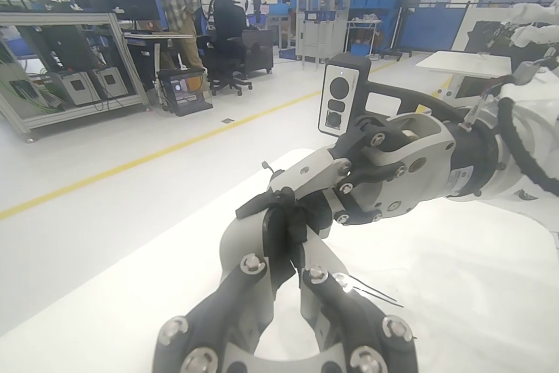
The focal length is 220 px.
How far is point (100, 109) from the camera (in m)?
2.362
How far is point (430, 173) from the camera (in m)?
0.151
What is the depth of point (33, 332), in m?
0.293
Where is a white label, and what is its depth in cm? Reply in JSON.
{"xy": [459, 178], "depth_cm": 15.7}
